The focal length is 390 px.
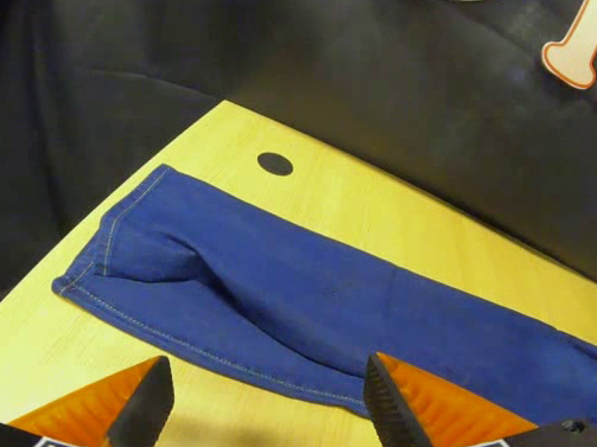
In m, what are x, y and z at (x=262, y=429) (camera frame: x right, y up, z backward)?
(-0.026, -0.190, -0.265)

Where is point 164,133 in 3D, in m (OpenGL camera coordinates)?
(-0.256, 0.196, -0.675)

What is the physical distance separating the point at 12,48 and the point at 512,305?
93.5 cm

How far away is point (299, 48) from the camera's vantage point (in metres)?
0.52

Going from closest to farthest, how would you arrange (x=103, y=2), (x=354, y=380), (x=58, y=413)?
(x=58, y=413)
(x=354, y=380)
(x=103, y=2)

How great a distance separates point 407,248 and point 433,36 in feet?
1.14

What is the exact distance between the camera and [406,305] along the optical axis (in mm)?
427

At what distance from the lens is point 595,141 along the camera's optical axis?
1.585 feet

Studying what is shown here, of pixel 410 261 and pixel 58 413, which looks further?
pixel 410 261

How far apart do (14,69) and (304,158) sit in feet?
1.73

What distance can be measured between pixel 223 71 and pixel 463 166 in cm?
44.6

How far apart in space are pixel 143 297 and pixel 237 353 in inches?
4.04

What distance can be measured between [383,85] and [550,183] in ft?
1.18

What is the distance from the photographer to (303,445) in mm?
265

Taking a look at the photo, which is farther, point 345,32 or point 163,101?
point 163,101

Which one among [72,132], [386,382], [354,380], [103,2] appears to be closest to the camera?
[386,382]

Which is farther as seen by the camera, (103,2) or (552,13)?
(103,2)

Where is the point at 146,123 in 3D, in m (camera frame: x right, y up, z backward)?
(-0.285, 0.213, -0.652)

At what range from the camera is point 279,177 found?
21.06 inches

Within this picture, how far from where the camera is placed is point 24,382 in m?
0.21

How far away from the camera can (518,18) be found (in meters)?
0.38

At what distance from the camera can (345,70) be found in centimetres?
53.1

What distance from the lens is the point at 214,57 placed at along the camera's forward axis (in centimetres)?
55.6
